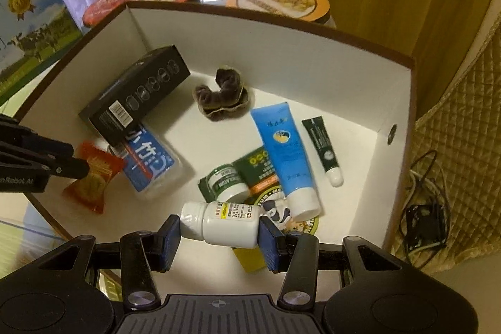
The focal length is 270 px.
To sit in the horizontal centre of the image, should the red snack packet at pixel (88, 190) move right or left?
Right.
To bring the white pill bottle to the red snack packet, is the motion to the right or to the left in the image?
Left.
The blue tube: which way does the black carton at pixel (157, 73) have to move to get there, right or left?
Right.
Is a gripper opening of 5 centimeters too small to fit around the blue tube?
No.
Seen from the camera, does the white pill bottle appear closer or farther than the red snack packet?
Closer.
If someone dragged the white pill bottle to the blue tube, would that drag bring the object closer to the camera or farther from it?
Farther.
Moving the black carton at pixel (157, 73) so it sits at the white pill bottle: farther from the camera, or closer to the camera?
Closer.
